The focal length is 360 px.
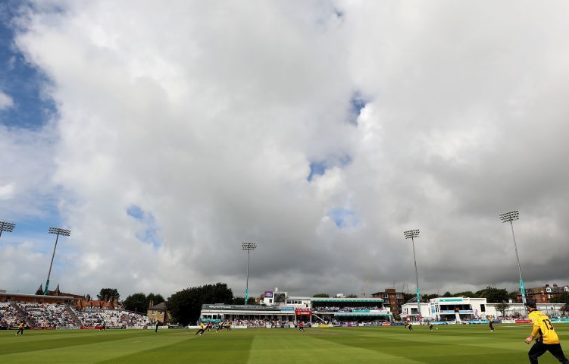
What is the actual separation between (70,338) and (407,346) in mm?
33310

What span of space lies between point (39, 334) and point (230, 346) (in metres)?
37.3

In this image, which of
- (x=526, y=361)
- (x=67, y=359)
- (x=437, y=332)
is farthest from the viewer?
(x=437, y=332)

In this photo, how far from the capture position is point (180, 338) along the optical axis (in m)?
37.2

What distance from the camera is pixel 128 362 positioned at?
16333 mm

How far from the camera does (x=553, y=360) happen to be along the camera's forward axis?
46.5 feet

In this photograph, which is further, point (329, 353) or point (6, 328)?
point (6, 328)

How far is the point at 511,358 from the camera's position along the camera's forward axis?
1622cm

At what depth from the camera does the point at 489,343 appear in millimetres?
25569

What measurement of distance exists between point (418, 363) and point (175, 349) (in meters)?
15.8

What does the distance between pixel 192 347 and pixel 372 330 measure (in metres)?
42.3

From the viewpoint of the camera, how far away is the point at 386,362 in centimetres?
1526

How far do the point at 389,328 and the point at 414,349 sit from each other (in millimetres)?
46844

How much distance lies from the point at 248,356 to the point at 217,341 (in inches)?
598

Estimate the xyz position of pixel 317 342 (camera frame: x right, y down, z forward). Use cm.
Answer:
(266, 1330, 2991)

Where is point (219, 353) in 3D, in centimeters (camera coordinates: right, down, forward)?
(-376, 987, 2071)

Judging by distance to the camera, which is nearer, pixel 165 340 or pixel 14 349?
pixel 14 349

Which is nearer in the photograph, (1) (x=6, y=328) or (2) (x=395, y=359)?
(2) (x=395, y=359)

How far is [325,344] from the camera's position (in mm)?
27035

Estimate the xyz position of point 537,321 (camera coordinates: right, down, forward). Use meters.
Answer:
(6.77, 3.75, 9.82)

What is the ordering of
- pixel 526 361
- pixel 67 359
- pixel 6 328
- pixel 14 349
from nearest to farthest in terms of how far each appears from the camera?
pixel 526 361, pixel 67 359, pixel 14 349, pixel 6 328

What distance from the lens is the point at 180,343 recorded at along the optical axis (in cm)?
2997

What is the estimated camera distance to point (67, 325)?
251ft
